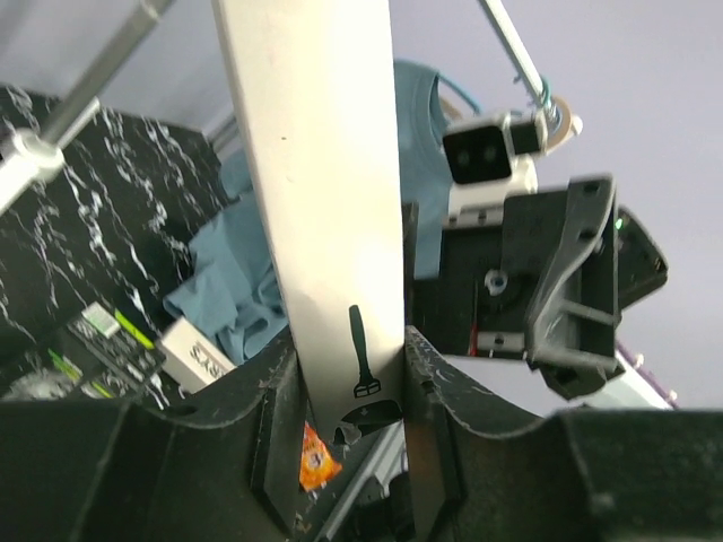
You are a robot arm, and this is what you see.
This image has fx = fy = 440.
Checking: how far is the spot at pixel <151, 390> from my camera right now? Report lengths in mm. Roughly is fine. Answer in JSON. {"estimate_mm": 510}
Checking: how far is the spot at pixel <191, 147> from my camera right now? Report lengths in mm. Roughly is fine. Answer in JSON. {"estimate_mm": 877}
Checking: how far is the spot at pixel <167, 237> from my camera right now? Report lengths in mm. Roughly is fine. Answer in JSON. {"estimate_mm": 675}
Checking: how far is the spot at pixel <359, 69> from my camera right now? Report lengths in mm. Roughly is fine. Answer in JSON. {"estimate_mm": 82}
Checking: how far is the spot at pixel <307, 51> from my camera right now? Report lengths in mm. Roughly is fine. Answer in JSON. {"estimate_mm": 79}
